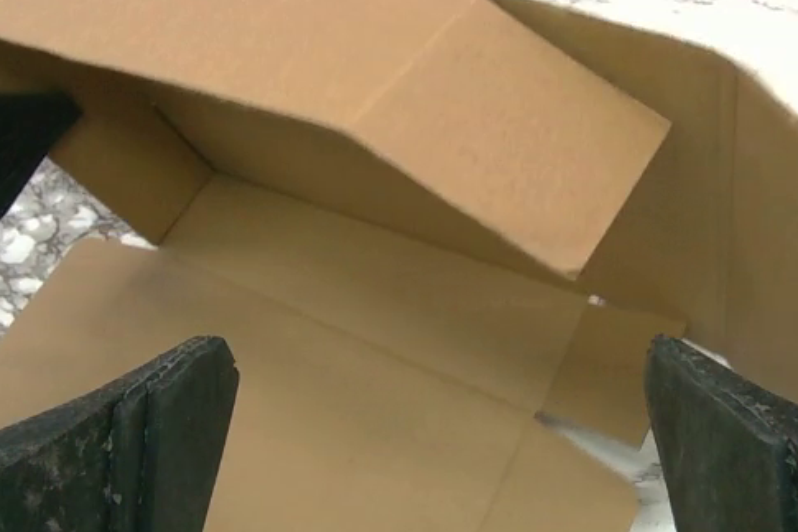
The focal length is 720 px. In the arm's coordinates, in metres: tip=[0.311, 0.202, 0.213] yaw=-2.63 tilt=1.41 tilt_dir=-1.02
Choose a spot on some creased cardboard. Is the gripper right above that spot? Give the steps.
Creased cardboard: at (412, 160)
Going straight down, the gripper lands at: (540, 528)
Error right in the picture ≈ -0.008 m
Error up in the picture ≈ 0.059 m
Picture right, in the arm's axes = (cos(yaw), sin(yaw)) = (cos(-2.63), sin(-2.63)) = (-0.872, -0.490)
Picture up, in the arm's axes = (-sin(yaw), cos(yaw)) = (0.490, -0.872)
Move = error right × picture right + error up × picture up = -0.008 × (-0.872, -0.490) + 0.059 × (0.490, -0.872) = (0.036, -0.048) m
Target = tip + move = (0.311, 0.202) + (0.036, -0.048) = (0.347, 0.154) m
Length of the move = √(0.036² + (-0.048)²) = 0.060 m
Lined up (within 0.02 m)? 0.060 ≥ 0.02, so no
